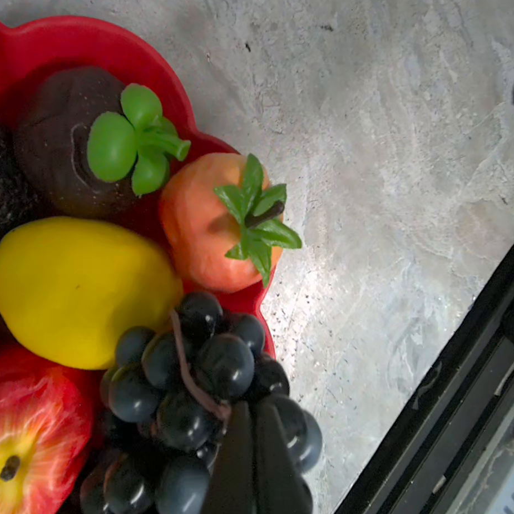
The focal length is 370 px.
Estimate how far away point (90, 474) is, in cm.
14.8
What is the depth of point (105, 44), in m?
0.174
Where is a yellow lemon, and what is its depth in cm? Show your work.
Position in the image: (84, 280)
Edges: (33, 222), (121, 334)
Size in the image = sqrt((121 - 33)^2 + (334 - 222)^2) = 142 px
True size: about 5.7 cm
Distance = focal length * true size / size in the image = 370 * 5.7 / 142 = 14.9 cm
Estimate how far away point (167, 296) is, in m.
0.169
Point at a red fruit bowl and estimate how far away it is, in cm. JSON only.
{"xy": [50, 43], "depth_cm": 16.9}
